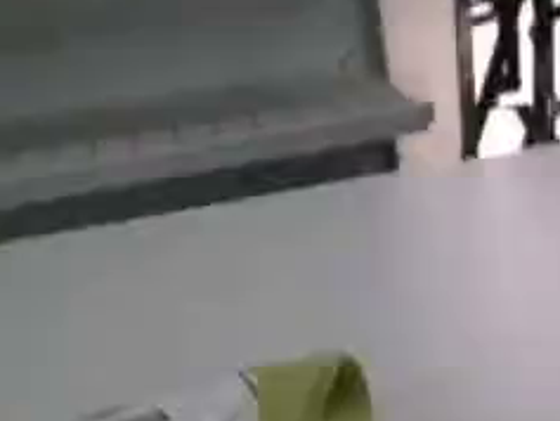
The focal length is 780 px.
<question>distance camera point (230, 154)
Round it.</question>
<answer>Approx. 108 centimeters.</answer>
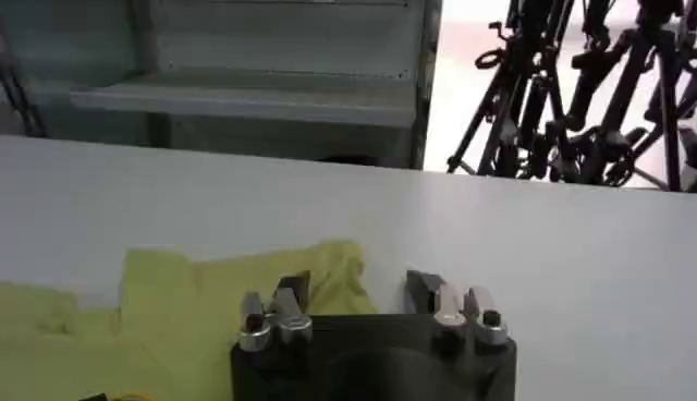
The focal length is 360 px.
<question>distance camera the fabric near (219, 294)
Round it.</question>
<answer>Approx. 22 centimeters.</answer>
